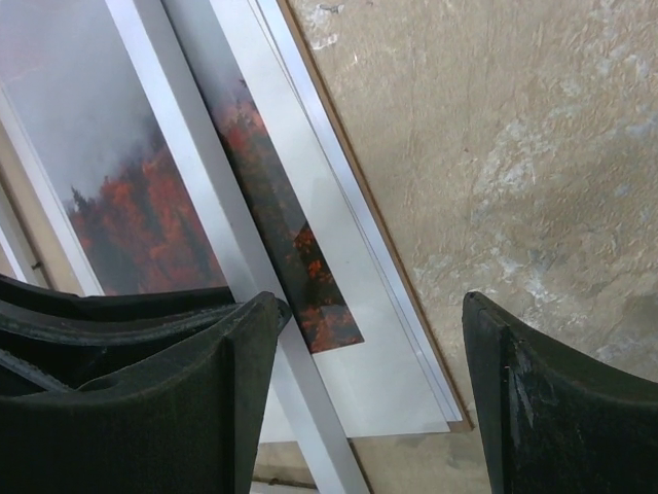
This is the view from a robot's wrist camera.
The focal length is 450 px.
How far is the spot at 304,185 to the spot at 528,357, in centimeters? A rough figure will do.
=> 14 cm
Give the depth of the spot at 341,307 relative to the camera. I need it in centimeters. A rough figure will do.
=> 22 cm
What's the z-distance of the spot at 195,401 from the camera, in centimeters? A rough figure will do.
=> 8 cm
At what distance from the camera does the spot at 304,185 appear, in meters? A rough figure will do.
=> 0.21 m
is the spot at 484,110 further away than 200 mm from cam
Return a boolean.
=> false
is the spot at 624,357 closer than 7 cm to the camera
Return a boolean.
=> false
